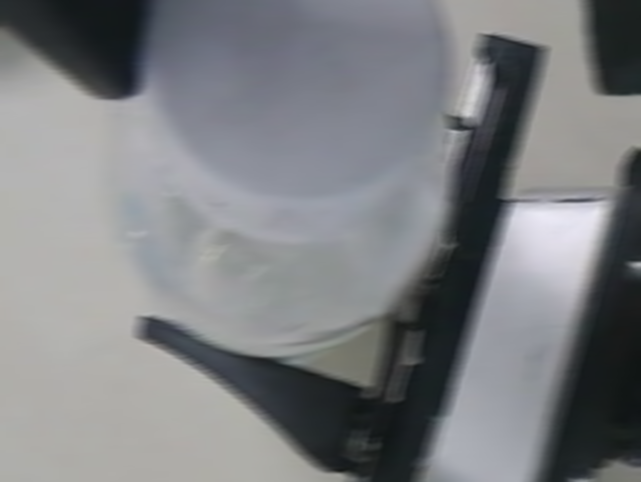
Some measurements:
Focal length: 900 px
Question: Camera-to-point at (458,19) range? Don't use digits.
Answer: three hundred thirty-five millimetres

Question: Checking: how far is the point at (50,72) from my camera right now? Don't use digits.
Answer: three hundred twenty-one millimetres

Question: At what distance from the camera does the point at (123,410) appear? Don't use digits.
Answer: three hundred fifty-one millimetres

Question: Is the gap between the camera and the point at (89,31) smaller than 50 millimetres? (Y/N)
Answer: N

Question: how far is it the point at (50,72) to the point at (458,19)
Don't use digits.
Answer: one hundred forty-six millimetres

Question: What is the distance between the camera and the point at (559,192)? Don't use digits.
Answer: one hundred eighty-seven millimetres

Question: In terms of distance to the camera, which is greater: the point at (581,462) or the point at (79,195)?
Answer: the point at (79,195)

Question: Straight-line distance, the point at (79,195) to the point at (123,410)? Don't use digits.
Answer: eighty-four millimetres

